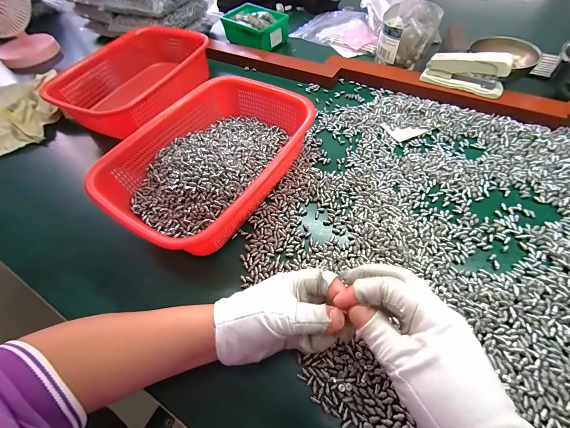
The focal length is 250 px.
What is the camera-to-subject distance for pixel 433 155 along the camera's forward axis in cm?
38.1

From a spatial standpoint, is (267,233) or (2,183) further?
(2,183)

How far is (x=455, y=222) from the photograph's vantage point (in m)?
0.318

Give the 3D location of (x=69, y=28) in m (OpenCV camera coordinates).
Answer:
(-0.871, -0.749, 1.009)

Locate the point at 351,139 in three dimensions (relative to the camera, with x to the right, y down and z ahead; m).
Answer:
(0.112, -0.124, 0.417)

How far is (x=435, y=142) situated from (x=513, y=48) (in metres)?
0.251

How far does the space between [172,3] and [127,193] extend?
0.497 m

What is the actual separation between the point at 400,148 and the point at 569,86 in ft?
0.972

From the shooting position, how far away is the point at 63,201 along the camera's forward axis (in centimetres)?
63.6

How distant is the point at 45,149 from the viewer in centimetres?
47.0

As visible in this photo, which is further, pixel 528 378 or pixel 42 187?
pixel 42 187

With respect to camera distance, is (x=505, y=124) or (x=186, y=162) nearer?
(x=186, y=162)

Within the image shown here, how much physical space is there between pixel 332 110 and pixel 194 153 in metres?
0.263

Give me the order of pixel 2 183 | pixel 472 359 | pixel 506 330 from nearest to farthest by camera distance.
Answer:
pixel 472 359, pixel 506 330, pixel 2 183

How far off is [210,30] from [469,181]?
736 millimetres

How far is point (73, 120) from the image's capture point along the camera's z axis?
493 mm

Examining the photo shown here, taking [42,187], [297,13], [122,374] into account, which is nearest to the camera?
[122,374]

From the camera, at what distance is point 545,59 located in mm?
462

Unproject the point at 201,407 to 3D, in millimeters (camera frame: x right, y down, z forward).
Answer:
(-83, 191, 247)

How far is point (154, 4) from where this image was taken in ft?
1.782

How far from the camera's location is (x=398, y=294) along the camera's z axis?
6.87 inches

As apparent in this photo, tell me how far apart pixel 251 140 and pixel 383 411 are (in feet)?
1.238

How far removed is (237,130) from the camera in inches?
16.90
